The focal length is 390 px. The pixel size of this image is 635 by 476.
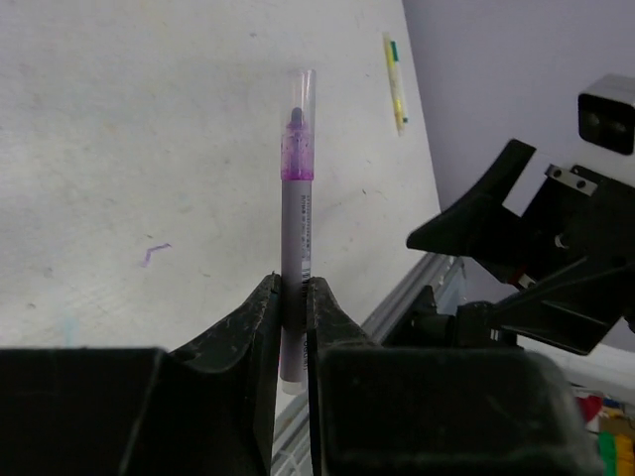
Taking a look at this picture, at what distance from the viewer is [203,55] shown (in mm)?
312

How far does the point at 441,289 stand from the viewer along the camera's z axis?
731mm

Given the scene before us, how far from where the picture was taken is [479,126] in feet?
2.30

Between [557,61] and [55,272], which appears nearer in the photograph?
[55,272]

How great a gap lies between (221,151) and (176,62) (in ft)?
0.24

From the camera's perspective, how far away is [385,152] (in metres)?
0.57

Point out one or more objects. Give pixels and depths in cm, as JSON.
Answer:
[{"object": "pen", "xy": [296, 228], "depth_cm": 13.8}]

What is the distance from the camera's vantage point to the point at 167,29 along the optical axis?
0.29 m

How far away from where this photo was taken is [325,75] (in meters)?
0.45

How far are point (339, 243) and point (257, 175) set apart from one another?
14.8cm

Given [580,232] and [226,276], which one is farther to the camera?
[226,276]

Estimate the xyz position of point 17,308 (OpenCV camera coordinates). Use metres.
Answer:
(-0.156, 0.036, 0.206)

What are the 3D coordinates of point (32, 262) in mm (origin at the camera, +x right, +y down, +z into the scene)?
(-153, 11, 212)

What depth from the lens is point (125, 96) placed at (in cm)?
25.9

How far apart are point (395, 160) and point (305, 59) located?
0.23m

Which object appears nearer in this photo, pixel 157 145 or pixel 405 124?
pixel 157 145

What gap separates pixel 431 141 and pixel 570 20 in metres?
0.27

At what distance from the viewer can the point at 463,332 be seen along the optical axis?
52.2cm
